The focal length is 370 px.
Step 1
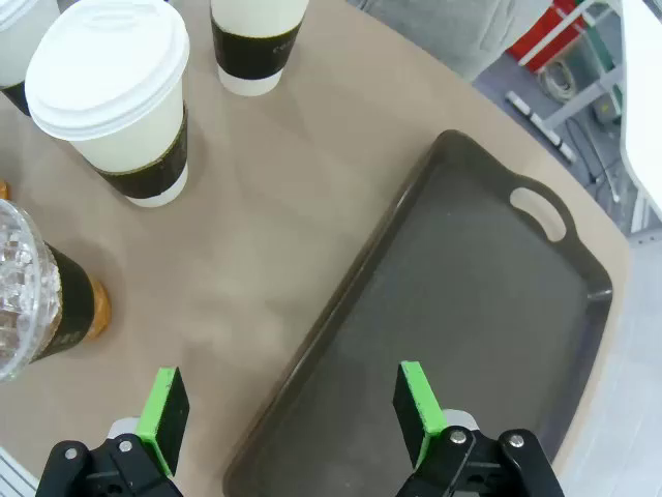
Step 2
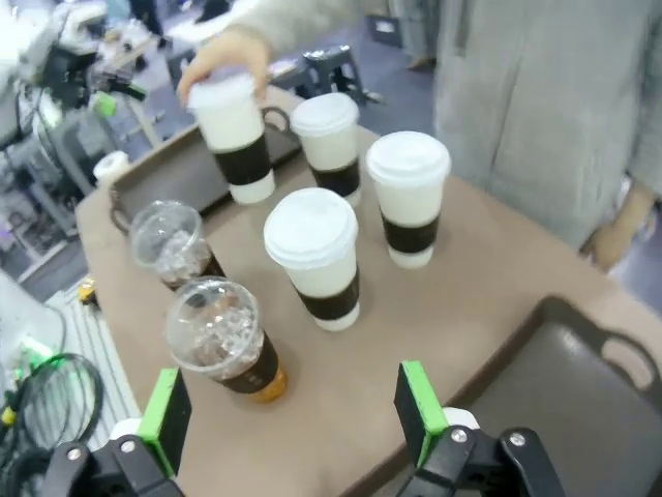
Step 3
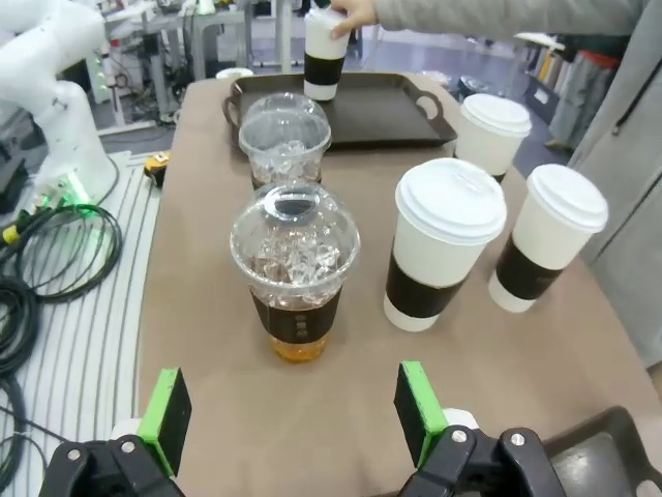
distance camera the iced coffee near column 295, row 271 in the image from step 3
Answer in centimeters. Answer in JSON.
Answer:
{"estimate_cm": 23.1}
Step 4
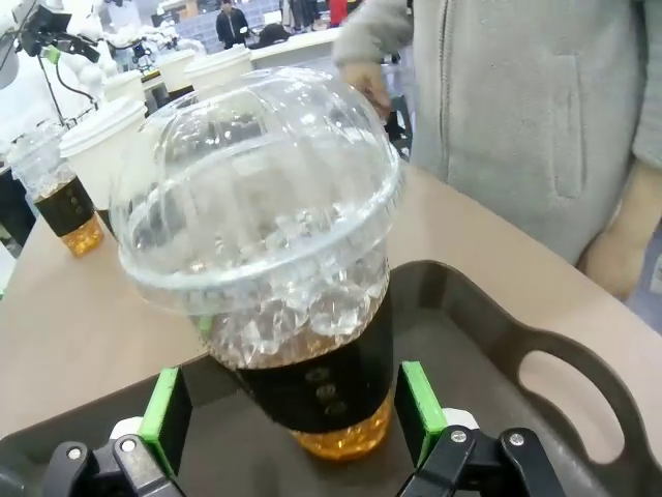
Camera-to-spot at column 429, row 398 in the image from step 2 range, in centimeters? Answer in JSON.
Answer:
{"estimate_cm": 11.9}
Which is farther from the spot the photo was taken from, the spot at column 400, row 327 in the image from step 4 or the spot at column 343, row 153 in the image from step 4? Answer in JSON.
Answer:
{"estimate": "spot at column 400, row 327 in the image from step 4"}
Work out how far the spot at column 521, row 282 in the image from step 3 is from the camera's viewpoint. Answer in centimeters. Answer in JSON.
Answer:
{"estimate_cm": 36.9}
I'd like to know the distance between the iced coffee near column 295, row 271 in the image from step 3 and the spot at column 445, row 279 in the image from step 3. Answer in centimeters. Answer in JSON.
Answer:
{"estimate_cm": 13.8}
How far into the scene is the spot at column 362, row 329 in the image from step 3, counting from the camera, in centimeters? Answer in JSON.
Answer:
{"estimate_cm": 38.2}
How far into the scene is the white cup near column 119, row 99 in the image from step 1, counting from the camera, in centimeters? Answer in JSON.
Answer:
{"estimate_cm": 13.3}
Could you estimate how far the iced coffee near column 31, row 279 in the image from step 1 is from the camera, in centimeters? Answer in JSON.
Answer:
{"estimate_cm": 11.9}
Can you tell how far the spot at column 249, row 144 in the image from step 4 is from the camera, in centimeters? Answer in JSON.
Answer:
{"estimate_cm": 8.7}
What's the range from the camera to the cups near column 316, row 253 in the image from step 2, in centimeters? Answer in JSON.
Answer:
{"estimate_cm": 32.9}
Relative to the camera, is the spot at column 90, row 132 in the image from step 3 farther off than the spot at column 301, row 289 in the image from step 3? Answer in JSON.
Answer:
{"estimate": true}
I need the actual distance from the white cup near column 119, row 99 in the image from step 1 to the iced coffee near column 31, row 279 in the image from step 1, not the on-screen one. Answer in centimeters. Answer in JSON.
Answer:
{"estimate_cm": 8.4}
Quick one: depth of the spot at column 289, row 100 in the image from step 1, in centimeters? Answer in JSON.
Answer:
{"estimate_cm": 33.2}
